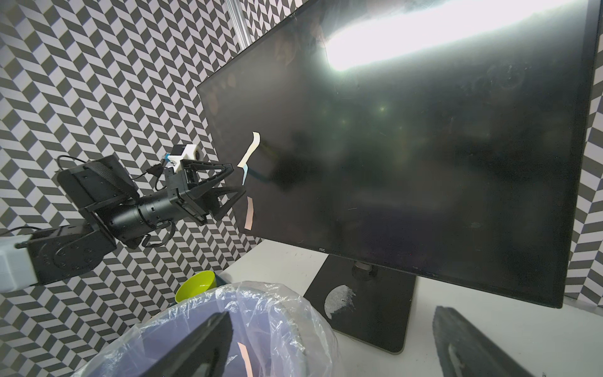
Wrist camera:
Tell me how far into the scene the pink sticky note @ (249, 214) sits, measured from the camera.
That's 510 millimeters.

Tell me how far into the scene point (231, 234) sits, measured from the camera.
That's 763 millimeters.

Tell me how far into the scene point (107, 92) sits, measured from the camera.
That's 490 millimeters.

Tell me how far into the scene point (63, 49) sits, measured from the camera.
That's 439 millimeters.

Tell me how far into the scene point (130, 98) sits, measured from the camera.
That's 519 millimeters.

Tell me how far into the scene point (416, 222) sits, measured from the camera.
That's 267 millimeters.

